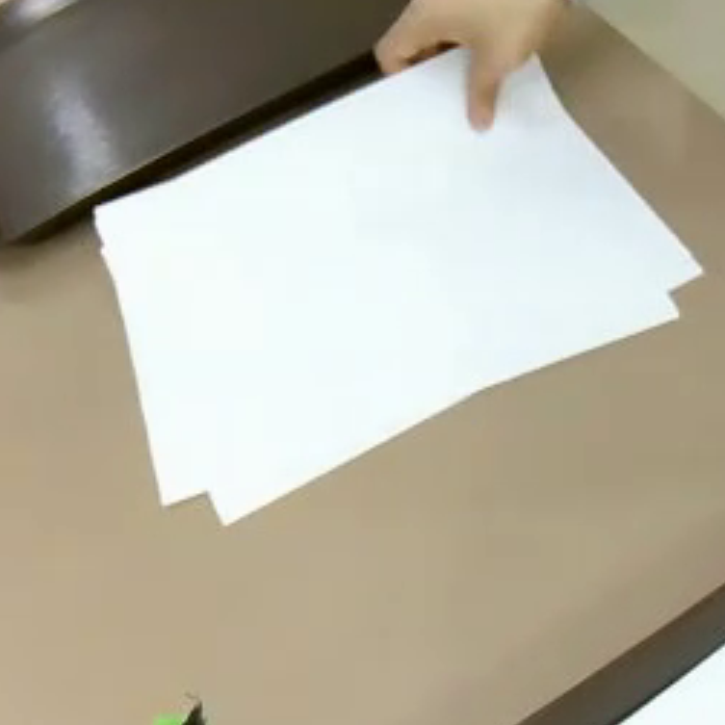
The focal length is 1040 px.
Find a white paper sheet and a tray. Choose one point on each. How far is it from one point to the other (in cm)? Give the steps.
White paper sheet: at (382, 258), depth ≈ 60.1 cm
Tray: at (226, 18), depth ≈ 73.0 cm
Difference across the image ≈ 25.2 cm
Depth difference = 73.0 − 60.1 = 12.9 cm
Total distance = √(difference across the image² + depth difference²) = √(25.2² + 12.9²) = 28.3 cm
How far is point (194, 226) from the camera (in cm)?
63.1
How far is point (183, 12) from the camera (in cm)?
74.3
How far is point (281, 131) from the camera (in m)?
0.66
